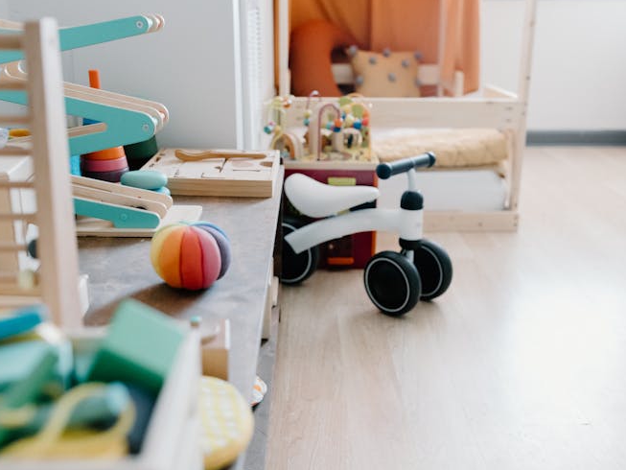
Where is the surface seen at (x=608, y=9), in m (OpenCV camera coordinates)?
(1.74, -1.33, 4.25)

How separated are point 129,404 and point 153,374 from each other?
3 centimetres

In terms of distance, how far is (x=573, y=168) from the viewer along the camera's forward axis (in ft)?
12.4

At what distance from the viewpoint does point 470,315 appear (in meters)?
1.99

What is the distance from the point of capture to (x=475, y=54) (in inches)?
126

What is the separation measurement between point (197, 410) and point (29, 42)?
10.8 inches

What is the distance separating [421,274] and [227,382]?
4.63 feet

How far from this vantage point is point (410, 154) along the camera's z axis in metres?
2.75

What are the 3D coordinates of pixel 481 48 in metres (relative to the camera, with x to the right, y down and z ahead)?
(1.01, -1.12, 4.31)

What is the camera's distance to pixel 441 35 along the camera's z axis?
3.52m

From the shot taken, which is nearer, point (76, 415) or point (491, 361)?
point (76, 415)

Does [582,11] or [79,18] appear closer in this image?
[79,18]

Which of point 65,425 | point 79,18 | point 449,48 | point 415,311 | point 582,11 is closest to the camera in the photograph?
point 65,425

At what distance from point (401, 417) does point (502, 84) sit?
3.27 meters

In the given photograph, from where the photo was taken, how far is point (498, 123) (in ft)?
8.53

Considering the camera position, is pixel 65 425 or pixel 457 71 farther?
pixel 457 71

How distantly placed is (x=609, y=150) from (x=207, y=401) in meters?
4.12

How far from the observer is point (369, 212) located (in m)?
2.07

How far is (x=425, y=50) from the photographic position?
11.7 ft

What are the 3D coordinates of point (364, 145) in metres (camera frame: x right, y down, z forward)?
(0.18, -0.30, 2.44)

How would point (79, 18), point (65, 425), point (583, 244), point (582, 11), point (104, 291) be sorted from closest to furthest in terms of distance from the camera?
point (65, 425) → point (104, 291) → point (79, 18) → point (583, 244) → point (582, 11)

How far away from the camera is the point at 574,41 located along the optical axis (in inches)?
169

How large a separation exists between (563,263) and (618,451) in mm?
1096
